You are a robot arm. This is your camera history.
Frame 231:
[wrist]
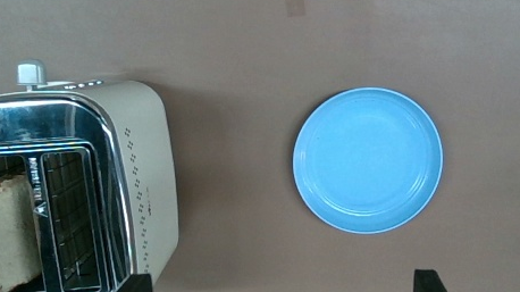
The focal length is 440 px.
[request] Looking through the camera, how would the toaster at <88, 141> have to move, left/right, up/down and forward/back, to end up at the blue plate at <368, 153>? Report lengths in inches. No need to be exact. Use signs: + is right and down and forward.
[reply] +11, +1, +8
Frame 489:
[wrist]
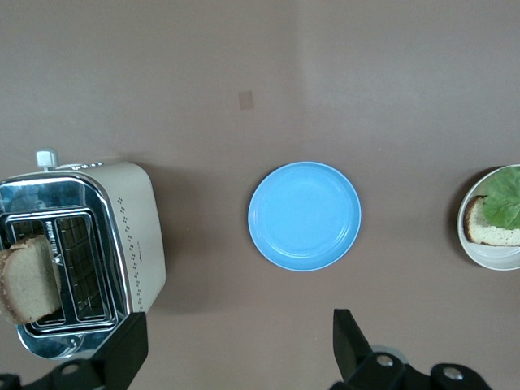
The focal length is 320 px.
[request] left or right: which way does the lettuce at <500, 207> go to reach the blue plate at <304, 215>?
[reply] left
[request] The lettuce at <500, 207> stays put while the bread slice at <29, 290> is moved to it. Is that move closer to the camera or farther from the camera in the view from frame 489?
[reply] farther
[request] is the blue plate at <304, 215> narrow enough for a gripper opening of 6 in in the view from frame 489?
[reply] No
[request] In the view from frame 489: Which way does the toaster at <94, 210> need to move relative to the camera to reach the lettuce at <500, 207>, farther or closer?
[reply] farther
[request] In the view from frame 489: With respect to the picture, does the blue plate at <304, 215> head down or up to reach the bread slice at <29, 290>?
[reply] down
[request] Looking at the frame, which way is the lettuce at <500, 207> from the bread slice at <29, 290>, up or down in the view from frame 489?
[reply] up
